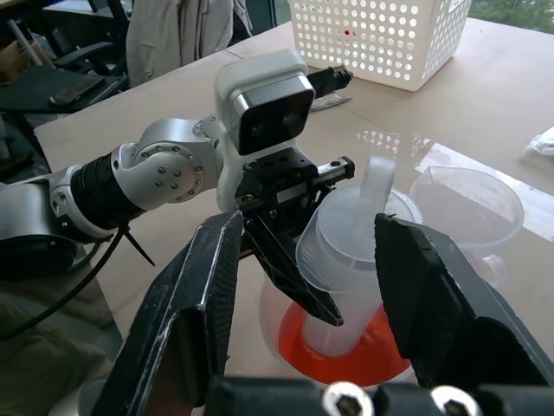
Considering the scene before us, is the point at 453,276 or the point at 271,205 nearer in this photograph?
the point at 453,276

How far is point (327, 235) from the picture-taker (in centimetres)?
13.7

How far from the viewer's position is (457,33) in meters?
0.499

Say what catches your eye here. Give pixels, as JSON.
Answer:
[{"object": "clear syringe", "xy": [347, 260]}]

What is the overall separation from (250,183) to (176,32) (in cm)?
85.6

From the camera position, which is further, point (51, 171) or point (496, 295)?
point (51, 171)

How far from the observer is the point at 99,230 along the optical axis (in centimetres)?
27.1

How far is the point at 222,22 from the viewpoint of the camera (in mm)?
833

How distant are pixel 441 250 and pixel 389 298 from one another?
0.022 meters

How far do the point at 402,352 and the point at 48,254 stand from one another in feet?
0.869

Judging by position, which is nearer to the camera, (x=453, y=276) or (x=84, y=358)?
(x=453, y=276)

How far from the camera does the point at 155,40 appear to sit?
3.023 ft

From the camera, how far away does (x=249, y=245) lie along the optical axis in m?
0.192

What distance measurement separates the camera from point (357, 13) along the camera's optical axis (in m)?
0.452

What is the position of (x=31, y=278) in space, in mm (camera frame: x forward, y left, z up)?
(266, 191, -56)

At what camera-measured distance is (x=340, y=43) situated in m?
0.495

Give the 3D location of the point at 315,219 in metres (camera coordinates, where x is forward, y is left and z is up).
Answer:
(0.148, -0.018, -0.005)

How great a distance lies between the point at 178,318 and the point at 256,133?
0.430 ft
